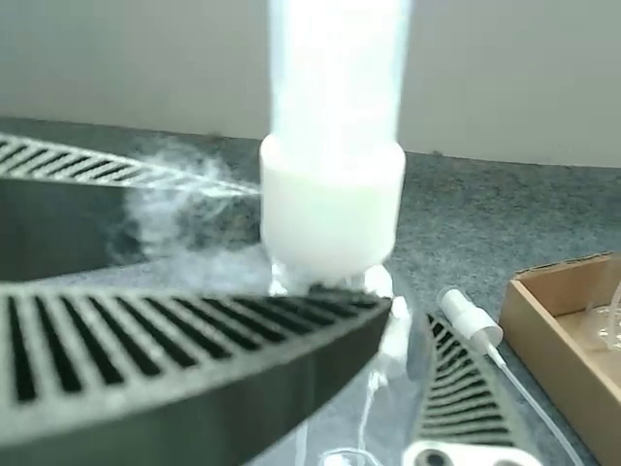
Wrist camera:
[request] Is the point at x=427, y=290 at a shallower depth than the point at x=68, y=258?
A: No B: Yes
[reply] A
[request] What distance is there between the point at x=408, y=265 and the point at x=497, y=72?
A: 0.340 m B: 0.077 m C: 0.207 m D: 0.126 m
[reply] C
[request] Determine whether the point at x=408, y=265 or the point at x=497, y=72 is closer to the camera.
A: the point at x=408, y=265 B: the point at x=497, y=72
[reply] A
